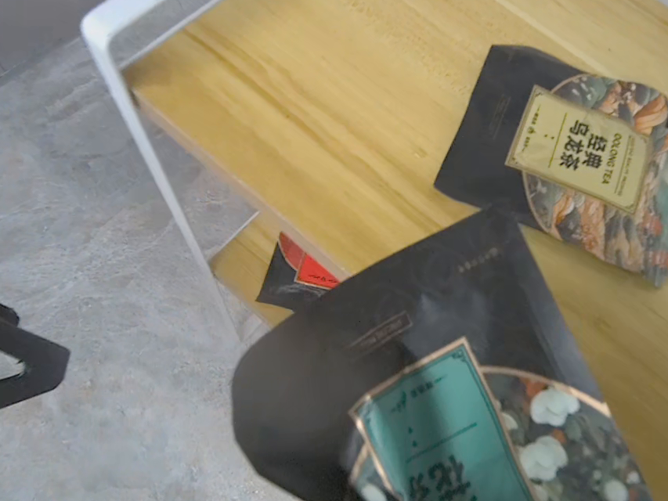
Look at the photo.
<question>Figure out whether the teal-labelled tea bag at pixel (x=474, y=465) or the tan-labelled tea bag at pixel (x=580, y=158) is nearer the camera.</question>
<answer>The teal-labelled tea bag</answer>
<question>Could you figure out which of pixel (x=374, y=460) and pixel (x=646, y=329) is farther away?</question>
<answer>Pixel (x=646, y=329)</answer>
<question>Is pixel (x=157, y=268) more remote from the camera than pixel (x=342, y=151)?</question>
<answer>Yes</answer>
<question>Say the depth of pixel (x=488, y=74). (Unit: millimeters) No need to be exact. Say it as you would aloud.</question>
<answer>Two hundred one millimetres</answer>
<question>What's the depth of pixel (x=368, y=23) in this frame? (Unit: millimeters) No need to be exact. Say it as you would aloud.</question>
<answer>Two hundred twenty millimetres</answer>
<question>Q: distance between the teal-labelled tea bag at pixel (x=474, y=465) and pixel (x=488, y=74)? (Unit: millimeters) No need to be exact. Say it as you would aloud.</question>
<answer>One hundred fifty-one millimetres</answer>
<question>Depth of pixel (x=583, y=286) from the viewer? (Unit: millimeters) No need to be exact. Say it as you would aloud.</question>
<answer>One hundred seventy-two millimetres</answer>
